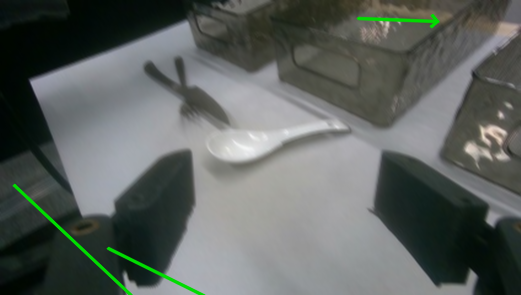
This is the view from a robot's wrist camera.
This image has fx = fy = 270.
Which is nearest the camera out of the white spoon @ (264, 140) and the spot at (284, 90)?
The white spoon @ (264, 140).
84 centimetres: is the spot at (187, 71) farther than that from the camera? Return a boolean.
False
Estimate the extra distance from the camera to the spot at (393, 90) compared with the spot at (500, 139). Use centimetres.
4.8 centimetres.
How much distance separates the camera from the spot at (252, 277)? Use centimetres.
17.5 centimetres.
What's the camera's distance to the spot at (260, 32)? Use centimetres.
33.2 centimetres.
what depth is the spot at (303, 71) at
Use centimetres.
29.3 centimetres.
